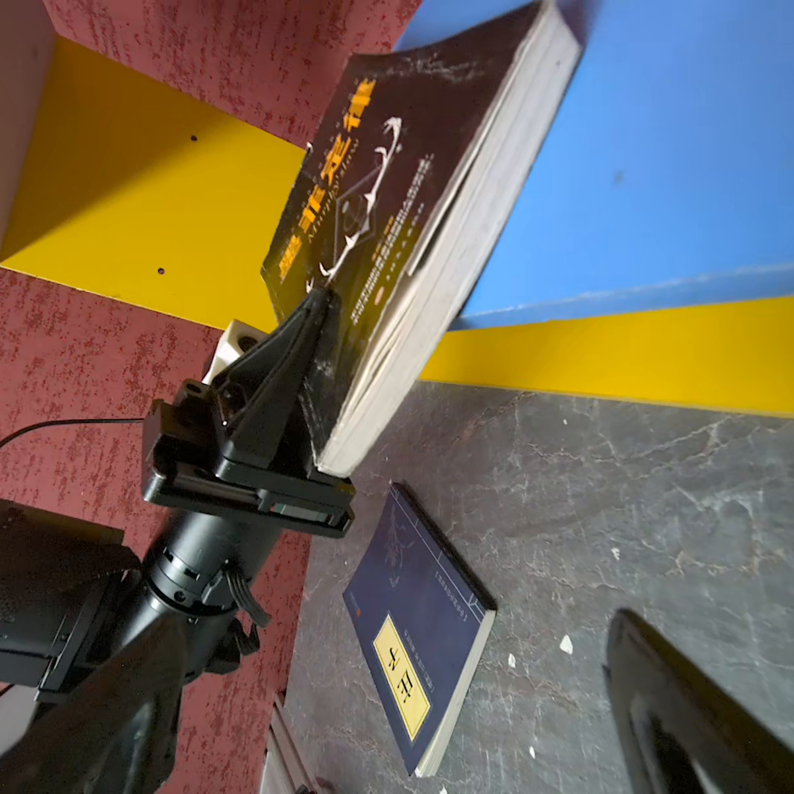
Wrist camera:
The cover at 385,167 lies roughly 16.2 centimetres from the fingertips.
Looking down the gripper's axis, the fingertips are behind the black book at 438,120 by 11.4 centimetres.
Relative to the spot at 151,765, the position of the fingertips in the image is higher.
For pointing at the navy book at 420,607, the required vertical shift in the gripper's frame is down.
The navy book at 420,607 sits 30.2 centimetres from the gripper's fingertips.
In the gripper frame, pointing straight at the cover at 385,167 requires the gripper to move up.
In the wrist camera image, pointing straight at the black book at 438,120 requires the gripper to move up.
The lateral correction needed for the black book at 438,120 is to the right.
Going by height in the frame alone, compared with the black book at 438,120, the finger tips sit lower.
